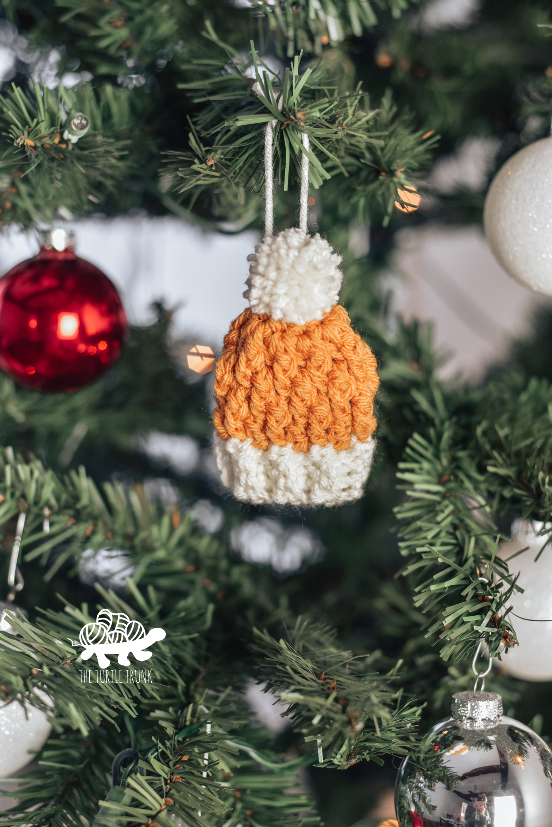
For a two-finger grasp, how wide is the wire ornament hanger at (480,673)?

0.7 cm

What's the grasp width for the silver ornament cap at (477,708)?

2.0 cm

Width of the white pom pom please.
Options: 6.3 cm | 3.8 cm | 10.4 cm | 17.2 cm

3.8 cm

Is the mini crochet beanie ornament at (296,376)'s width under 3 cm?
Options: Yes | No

No

